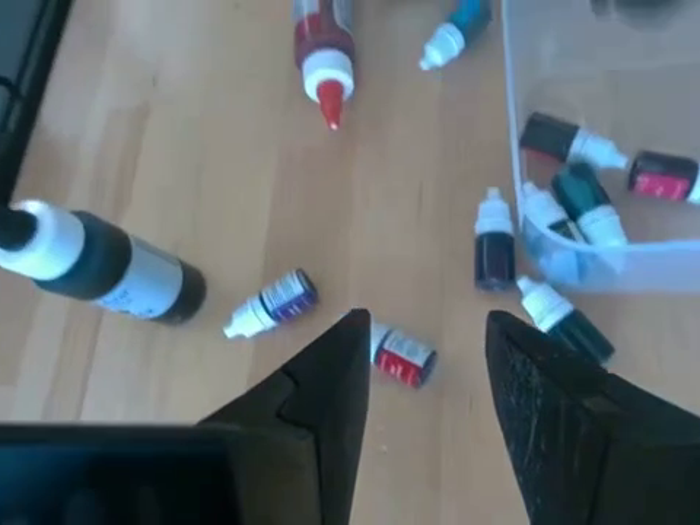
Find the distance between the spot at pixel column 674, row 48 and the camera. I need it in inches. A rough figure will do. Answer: The camera is 9in from the spot at pixel column 674, row 48.
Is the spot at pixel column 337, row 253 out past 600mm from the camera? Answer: Nope
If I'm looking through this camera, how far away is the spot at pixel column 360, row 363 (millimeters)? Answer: 84mm.
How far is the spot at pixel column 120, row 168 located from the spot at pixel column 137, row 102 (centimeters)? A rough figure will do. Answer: My estimate is 5cm.
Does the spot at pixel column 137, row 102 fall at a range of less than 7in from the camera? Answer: Nope
